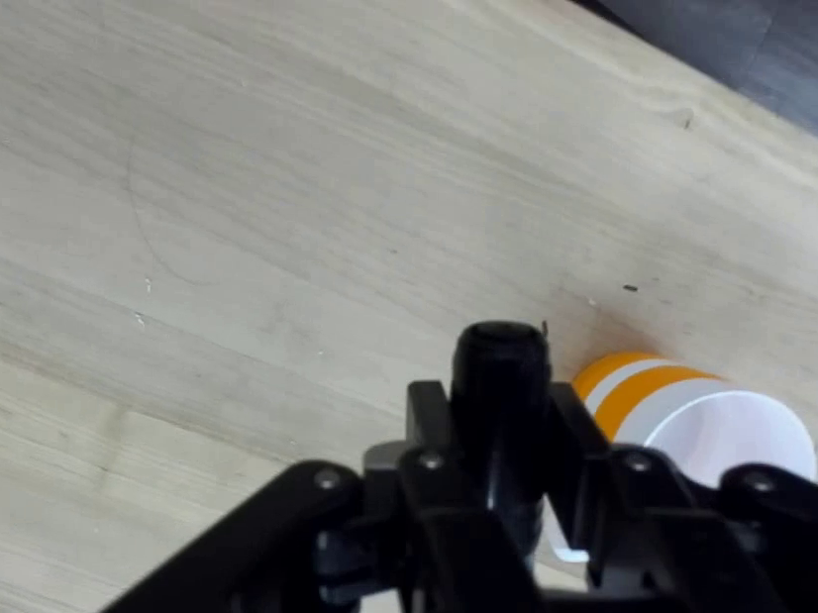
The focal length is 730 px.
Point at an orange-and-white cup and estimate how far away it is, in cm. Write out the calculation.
Location: (664, 407)
Edge pixels: (575, 378), (816, 471)
Span in the image = sqrt((816 - 575)^2 + (471 - 378)^2) = 258 px
Physical span ≈ 10.1 cm
Distance from the camera = focal length * physical span / span in the image = 730 * 10.1 / 258 = 28.6 cm
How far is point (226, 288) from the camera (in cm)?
31.7
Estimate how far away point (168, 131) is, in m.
0.299
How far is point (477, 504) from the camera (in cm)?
11.5
